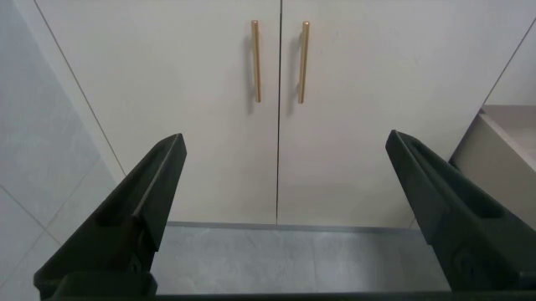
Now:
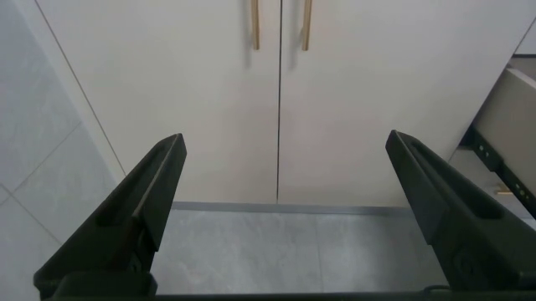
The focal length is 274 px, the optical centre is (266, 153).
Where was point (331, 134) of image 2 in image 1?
[325, 166]
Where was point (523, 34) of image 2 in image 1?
[491, 89]
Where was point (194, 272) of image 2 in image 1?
[200, 287]
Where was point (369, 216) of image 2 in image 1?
[363, 234]
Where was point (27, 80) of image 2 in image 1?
[57, 127]
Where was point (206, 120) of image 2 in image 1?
[212, 155]
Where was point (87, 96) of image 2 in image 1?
[106, 135]
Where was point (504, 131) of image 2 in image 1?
[478, 170]
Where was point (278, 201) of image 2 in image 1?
[277, 222]
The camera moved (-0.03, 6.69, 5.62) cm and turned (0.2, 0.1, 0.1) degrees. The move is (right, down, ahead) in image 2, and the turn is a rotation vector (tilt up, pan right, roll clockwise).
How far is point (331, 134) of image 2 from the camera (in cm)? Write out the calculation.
Match in image 1: (325, 166)
Lens distortion: small
Without the rotation = (325, 166) rotated by (-0.2, -0.1, -0.1) degrees = (325, 167)
Disparity in y = 167 - 134 = 33 px
Pixels from centre = 167 - 153 = 14 px
Depth = (focal length * move down - pixels from centre * move ahead) / disparity = (274 * 6.69 - 14 * 5.62) / 33 = (1833.06 - 78.68) / 33 = 1754.38 / 33 = 53.2 cm
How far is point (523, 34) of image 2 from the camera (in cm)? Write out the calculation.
Match in image 1: (491, 89)
Lens distortion: small
Without the rotation = (491, 89) rotated by (-0.2, -0.1, -0.1) degrees = (490, 90)
Disparity in y = 90 - 34 = 56 px
Pixels from centre = 90 - 153 = -63 px
Depth = (focal length * move down - pixels from centre * move ahead) / disparity = (274 * 6.69 - (-63) * 5.62) / 56 = (1833.06 - (-354.06)) / 56 = 2187.12 / 56 = 39.1 cm
